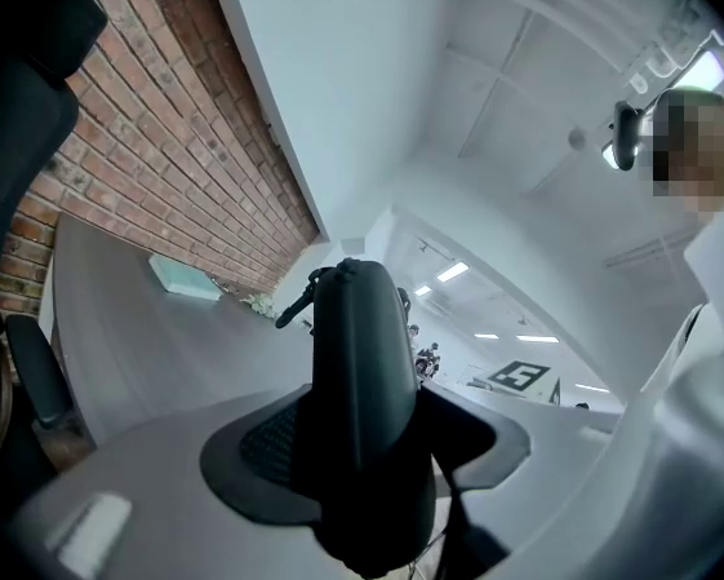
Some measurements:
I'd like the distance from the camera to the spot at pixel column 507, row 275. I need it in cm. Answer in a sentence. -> Along the camera's viewing axis, the spot at pixel column 507, row 275 is 165.4cm out.
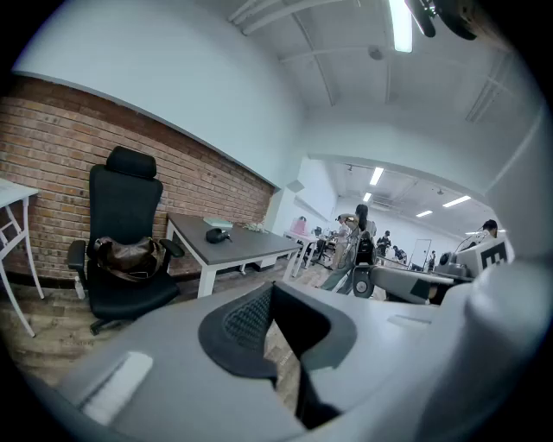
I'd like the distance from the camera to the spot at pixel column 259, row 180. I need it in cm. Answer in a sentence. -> Along the camera's viewing axis, the spot at pixel column 259, row 180 is 177.1cm out.
